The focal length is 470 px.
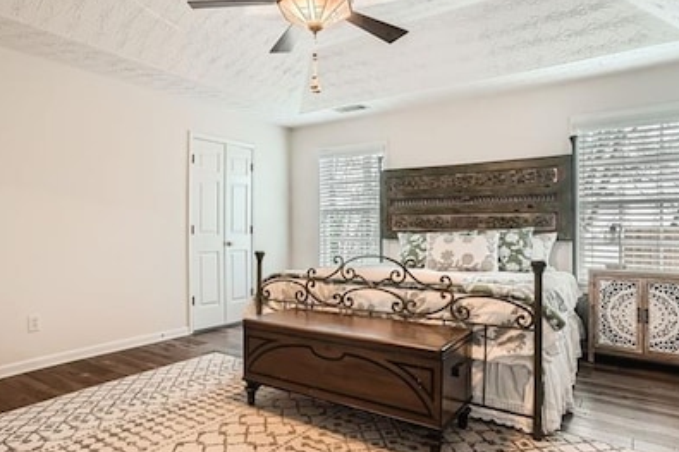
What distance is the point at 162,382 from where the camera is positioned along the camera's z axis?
11.6ft

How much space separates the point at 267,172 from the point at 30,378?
3.75 m

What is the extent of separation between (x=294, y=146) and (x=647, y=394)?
15.8ft

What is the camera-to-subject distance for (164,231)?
16.2ft

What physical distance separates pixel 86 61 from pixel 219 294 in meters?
2.92

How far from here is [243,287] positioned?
19.4 feet

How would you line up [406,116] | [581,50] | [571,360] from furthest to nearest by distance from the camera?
[406,116], [581,50], [571,360]

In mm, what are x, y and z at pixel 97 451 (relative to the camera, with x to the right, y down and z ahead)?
(-1324, 1225, 2418)

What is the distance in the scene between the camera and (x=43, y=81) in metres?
3.88

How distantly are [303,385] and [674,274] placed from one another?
10.8 ft

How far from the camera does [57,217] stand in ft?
13.1

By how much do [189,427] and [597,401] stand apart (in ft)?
9.11

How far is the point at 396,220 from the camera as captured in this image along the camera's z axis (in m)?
5.75

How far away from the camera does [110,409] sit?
2.98m

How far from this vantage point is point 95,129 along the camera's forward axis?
429 centimetres

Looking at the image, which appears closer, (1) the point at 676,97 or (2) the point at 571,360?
(2) the point at 571,360

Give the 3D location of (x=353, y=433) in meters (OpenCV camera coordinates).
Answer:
(0.06, 1.21, 2.74)

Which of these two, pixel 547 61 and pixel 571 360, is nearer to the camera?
pixel 571 360

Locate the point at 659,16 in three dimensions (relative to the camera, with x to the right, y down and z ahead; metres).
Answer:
(2.30, -1.53, 3.73)

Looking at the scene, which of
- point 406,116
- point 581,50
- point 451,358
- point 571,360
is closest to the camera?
point 451,358

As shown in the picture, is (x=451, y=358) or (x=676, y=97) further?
(x=676, y=97)

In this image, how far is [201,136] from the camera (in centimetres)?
534

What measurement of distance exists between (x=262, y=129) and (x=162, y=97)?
1.62 metres
